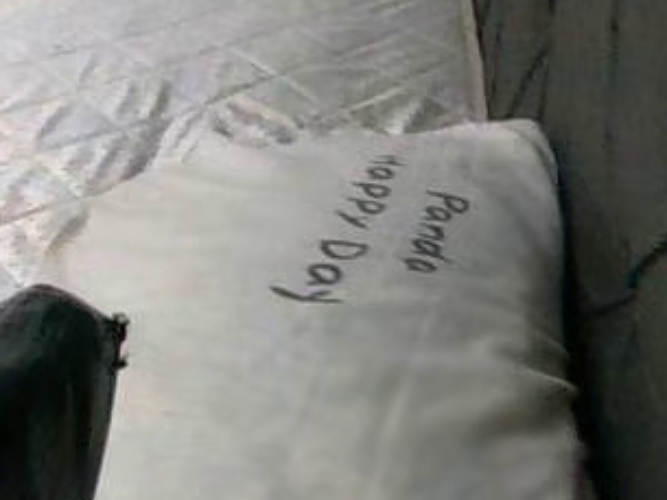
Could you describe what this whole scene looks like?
A pale, soft-looking pillow with dark handwriting on it lies at the edge of a light quilted surface that looks like a mattress. A dark object pokes in at the lower left, and a dark grey area with a thin cord-like line runs down the right side.

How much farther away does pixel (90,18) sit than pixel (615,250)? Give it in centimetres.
Roughly 66 cm

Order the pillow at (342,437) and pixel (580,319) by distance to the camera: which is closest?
The pillow at (342,437)

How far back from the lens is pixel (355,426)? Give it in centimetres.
Roughly 34 cm

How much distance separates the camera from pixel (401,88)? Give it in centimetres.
Roughly 94 cm

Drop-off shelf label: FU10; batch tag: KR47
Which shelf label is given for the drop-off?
The drop-off shelf label is FU10.

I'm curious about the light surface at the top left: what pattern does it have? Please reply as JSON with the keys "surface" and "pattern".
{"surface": "light mattress-like fabric", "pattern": "quilted with crossing diagonal lines"}

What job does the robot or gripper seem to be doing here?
Possibly handling bedding; it's unclear

